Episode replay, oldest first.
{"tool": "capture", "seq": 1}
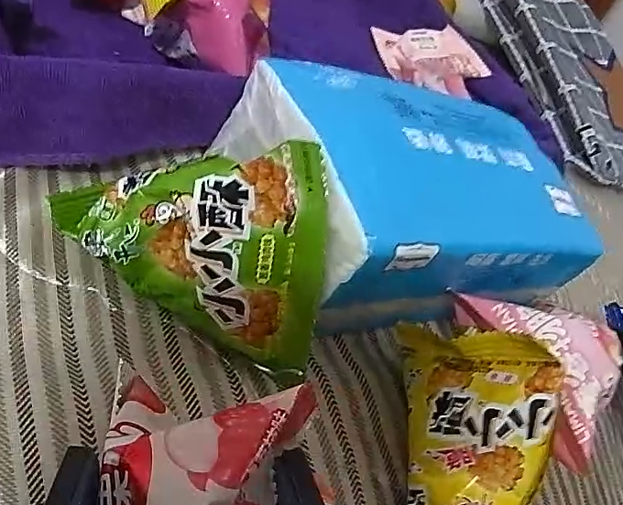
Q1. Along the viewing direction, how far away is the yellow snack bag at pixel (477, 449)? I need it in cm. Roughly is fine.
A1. Around 16 cm.

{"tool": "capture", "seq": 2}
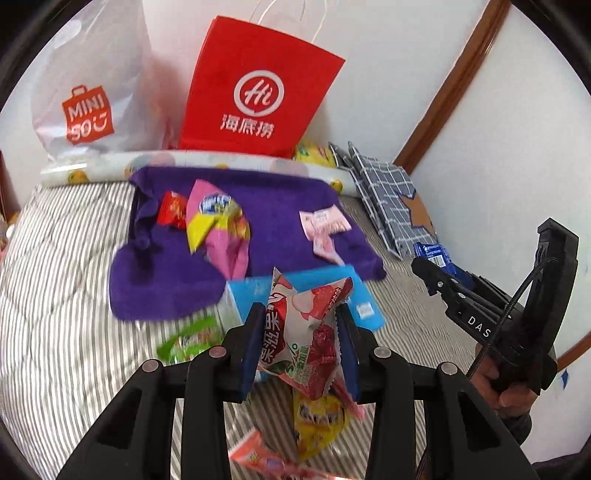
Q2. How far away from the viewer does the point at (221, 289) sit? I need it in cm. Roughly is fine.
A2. 20 cm, roughly.

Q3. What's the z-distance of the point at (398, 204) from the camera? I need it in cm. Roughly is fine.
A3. 55 cm.

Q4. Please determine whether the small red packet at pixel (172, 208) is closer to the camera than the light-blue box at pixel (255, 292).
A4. No

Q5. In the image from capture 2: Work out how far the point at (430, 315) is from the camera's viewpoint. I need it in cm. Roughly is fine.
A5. Somewhere near 37 cm.

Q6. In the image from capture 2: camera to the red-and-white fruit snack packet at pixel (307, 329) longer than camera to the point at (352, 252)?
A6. No

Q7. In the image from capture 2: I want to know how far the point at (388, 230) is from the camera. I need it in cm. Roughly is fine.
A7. The depth is 45 cm.

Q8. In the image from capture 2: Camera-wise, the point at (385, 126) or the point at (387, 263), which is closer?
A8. the point at (387, 263)

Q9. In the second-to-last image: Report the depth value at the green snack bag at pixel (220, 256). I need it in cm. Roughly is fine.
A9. 15 cm, roughly.

